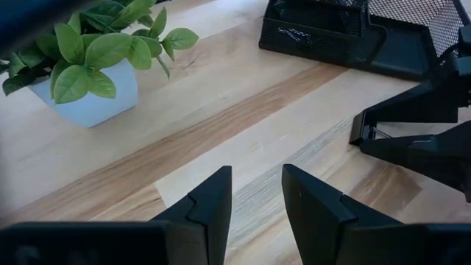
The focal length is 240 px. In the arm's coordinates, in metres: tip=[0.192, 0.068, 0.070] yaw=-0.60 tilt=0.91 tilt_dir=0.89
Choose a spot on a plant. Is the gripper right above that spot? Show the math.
Plant: pixel (87, 45)
Going straight down, the gripper lands at: (239, 218)
Error right in the image ≈ -0.095 m
Error up in the image ≈ 0.072 m
Image right, in the arm's axes = (cos(yaw), sin(yaw)) = (cos(-0.60), sin(-0.60)) = (0.825, -0.565)
Image up, in the arm's axes = (-sin(yaw), cos(yaw)) = (0.565, 0.825)
Move = error right × image right + error up × image up = -0.095 × (0.825, -0.565) + 0.072 × (0.565, 0.825) = (-0.038, 0.113) m
New position = tip + move = (0.192, 0.068) + (-0.038, 0.113) = (0.154, 0.181) m
Distance to move = √((-0.038)² + 0.113²) = 0.119 m
Lined up (within 0.02 m)? 0.119 ≥ 0.02, so no
